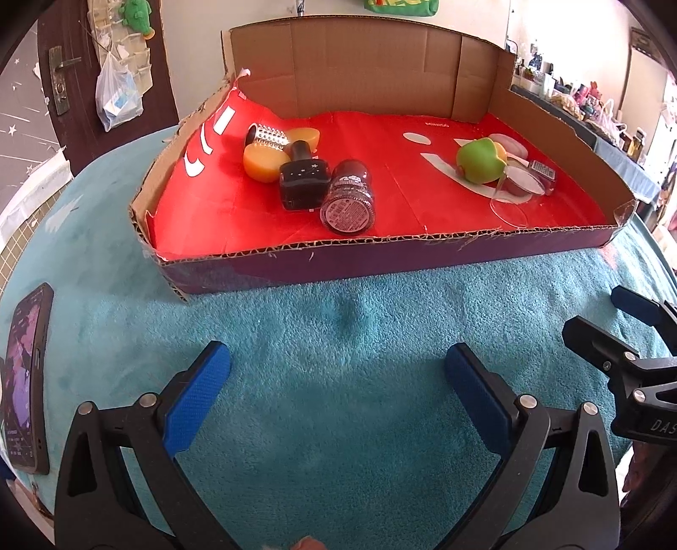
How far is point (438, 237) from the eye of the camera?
99 millimetres

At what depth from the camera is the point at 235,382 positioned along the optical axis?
10.1 centimetres

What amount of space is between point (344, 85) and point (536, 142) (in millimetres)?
248

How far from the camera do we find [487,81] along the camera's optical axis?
249 millimetres

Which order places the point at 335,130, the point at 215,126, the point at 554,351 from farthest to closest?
the point at 335,130, the point at 215,126, the point at 554,351

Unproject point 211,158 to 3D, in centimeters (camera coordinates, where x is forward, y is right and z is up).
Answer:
(16.4, -9.2, 8.3)

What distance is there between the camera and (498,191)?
188 mm

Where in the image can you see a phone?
[25,380]

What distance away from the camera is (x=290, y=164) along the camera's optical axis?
0.166 meters

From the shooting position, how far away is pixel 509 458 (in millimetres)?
41

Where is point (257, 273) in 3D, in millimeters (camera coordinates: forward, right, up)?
(111, -35, -1)

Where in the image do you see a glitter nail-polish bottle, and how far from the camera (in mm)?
(347, 198), 133 mm

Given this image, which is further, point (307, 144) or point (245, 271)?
point (307, 144)

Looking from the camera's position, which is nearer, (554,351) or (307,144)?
(554,351)

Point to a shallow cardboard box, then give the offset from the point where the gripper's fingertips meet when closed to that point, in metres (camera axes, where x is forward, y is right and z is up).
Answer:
(381, 258), offset (-0.019, 0.019, 0.040)

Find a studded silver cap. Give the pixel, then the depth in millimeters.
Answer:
(267, 135), 185 millimeters

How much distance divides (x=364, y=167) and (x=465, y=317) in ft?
0.361

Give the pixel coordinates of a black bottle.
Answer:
(303,180)

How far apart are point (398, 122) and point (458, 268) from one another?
23.0 centimetres

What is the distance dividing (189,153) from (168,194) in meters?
0.052

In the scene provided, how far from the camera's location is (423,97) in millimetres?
277

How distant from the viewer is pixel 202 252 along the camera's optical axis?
0.394ft
